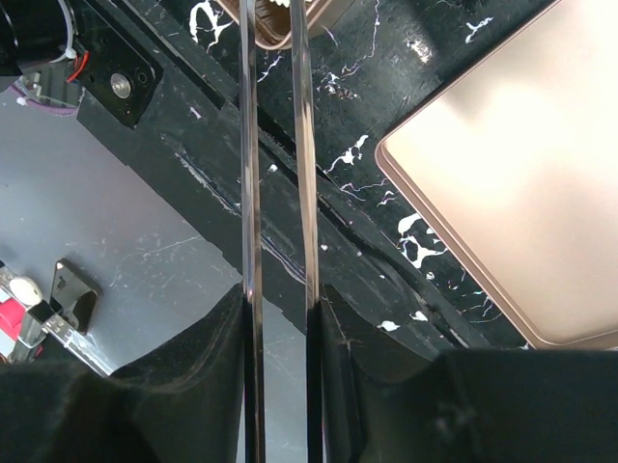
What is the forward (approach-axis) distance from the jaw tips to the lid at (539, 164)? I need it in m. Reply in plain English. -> Moving straight along its axis, the tool tip reaches the level of the lid at (539, 164) after 0.104 meters.
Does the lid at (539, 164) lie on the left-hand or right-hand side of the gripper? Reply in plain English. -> To center on the lid at (539, 164), the arm must translate right.
